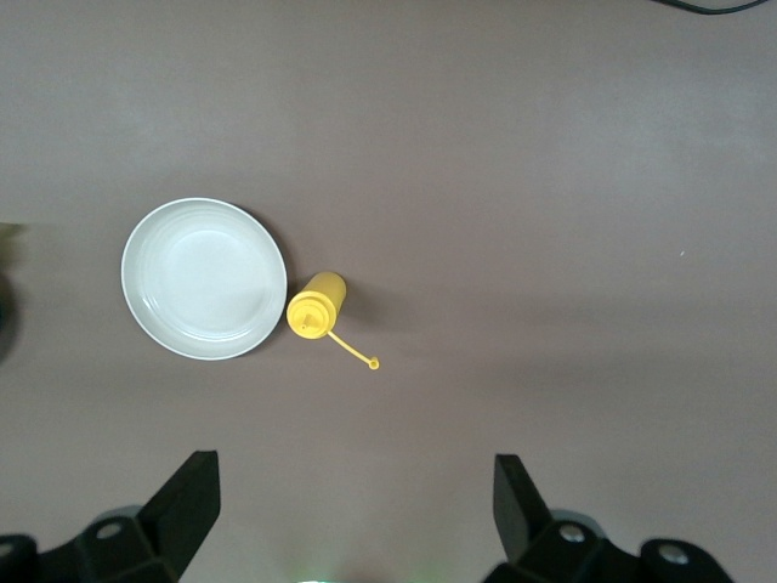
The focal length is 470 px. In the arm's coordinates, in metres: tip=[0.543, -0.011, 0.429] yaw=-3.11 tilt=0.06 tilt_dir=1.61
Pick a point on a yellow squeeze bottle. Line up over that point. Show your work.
Yellow squeeze bottle: pixel (313, 309)
Where the gripper would land: (379, 280)
Error right in the picture ≈ -0.059 m
Error up in the picture ≈ -0.003 m
Picture right, in the arm's axes = (cos(yaw), sin(yaw)) = (cos(-3.11), sin(-3.11)) = (-1.000, -0.032)
Picture up, in the arm's axes = (-sin(yaw), cos(yaw)) = (0.032, -1.000)
Move = error right × picture right + error up × picture up = -0.059 × (-1.000, -0.032) + (-0.003) × (0.032, -1.000) = (0.059, 0.005) m
New position = tip + move = (0.543, -0.011) + (0.059, 0.005) = (0.602, -0.006) m
Distance to move = √(0.059² + 0.005²) = 0.059 m
Lined up before moving (within 0.02 m)? 0.059 ≥ 0.02, so no
